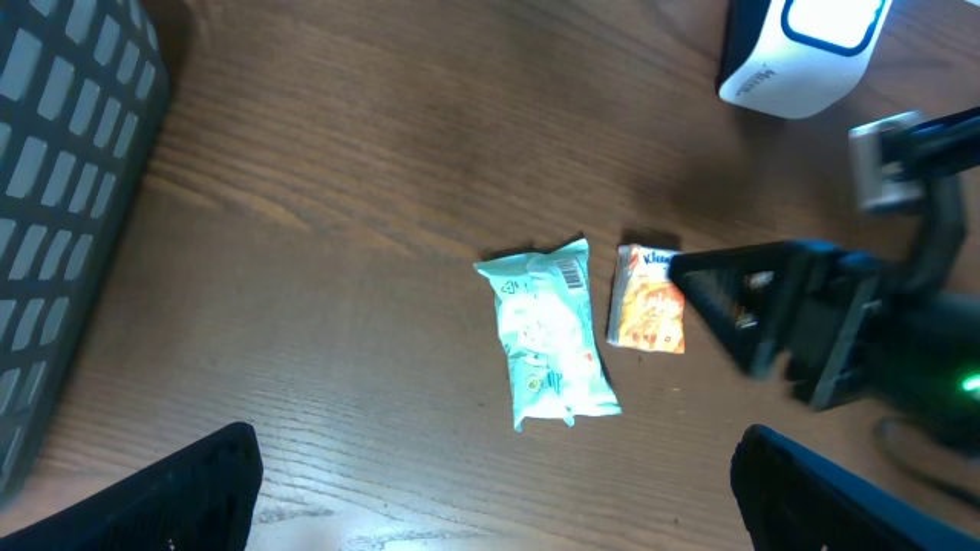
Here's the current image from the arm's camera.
Question: Quick one: fingertip distance to the green packet at pixel 539,282? Give it in millimetres.
Answer: ~243mm

